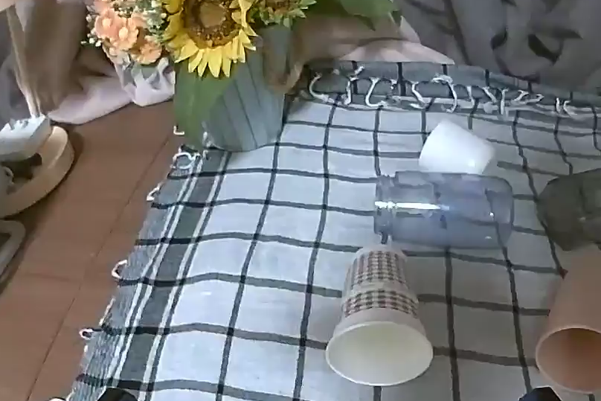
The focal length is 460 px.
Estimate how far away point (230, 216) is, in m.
0.46
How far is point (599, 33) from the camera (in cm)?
44.8
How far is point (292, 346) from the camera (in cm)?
35.9
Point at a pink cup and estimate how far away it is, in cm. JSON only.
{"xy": [583, 349], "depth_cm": 32.0}
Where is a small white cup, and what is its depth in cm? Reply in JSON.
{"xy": [380, 346], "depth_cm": 30.5}
